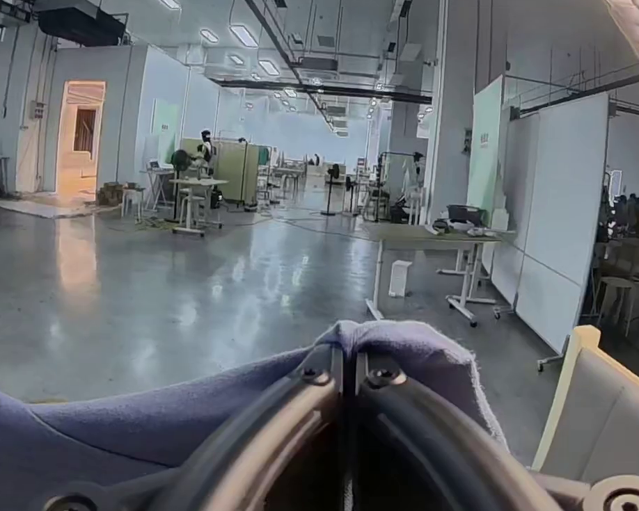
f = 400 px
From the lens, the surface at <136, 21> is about 622.6 cm away.
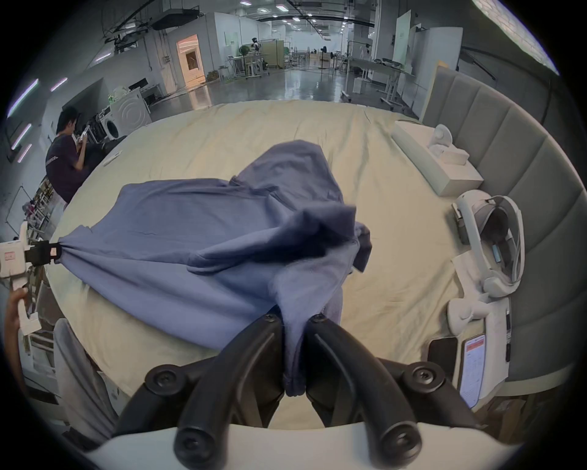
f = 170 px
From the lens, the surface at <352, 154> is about 40.6 cm away.
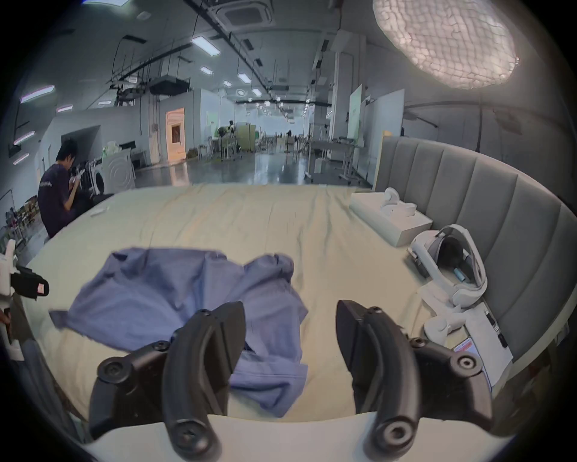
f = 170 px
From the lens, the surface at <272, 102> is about 573.3 cm away.
